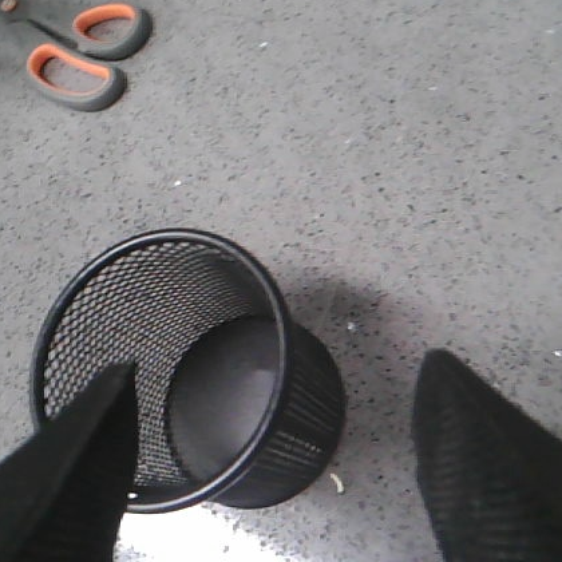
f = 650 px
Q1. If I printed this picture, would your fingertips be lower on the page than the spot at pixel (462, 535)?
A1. no

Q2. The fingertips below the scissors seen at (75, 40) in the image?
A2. yes

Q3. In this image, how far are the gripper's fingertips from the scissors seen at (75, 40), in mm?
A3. 358 mm

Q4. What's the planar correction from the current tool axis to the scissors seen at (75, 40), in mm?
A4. left by 124 mm / up by 35 mm

